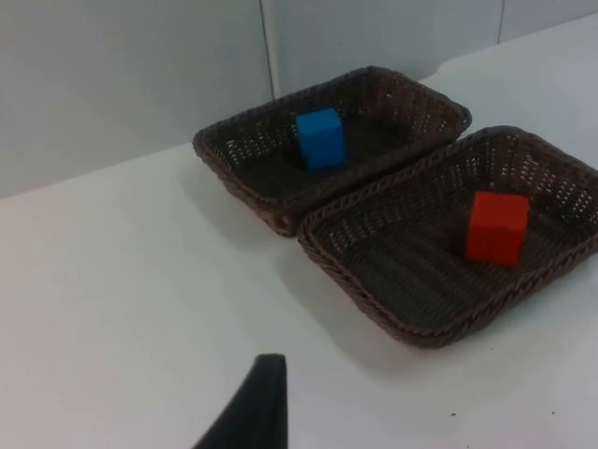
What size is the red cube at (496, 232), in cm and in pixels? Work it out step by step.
True size: about 6.7 cm
Edge pixels: (491, 263), (503, 195)
Apparent size = sqrt((503 - 491)^2 + (263 - 195)^2) = 69 px
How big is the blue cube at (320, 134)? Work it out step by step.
True size: about 6.7 cm
Edge pixels: (316, 111), (327, 166)
Apparent size = sqrt((327 - 316)^2 + (166 - 111)^2) = 56 px
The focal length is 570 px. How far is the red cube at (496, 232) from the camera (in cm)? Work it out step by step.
Distance = focal length * true size / apparent size = 570 * 6.7 / 69 = 55.3 cm
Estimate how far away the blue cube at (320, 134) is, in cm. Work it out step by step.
Distance = focal length * true size / apparent size = 570 * 6.7 / 56 = 68.2 cm
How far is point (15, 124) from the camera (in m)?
0.68
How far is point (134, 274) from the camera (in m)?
0.61
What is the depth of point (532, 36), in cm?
95.0
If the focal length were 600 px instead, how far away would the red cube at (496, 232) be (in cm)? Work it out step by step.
Distance = focal length * true size / apparent size = 600 * 6.7 / 69 = 58.3 cm
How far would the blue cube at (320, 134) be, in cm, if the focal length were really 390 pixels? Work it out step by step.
Distance = focal length * true size / apparent size = 390 * 6.7 / 56 = 46.7 cm
